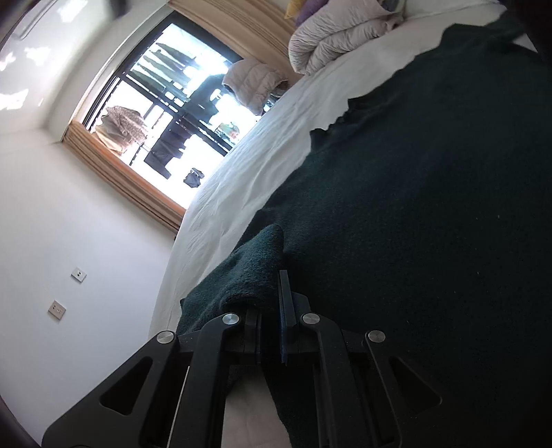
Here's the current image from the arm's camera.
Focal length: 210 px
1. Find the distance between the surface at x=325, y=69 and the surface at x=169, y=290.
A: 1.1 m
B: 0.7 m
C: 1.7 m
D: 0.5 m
A
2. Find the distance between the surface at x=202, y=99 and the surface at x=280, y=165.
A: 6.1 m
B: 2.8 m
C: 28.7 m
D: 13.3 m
B
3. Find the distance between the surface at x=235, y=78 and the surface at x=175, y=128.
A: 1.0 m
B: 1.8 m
B
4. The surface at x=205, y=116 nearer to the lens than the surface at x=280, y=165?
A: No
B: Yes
A
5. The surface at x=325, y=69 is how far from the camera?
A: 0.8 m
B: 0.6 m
A
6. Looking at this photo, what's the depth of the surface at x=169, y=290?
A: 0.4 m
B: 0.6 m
A
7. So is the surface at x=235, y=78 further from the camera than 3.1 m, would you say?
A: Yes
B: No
B
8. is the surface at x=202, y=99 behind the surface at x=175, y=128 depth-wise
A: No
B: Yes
A
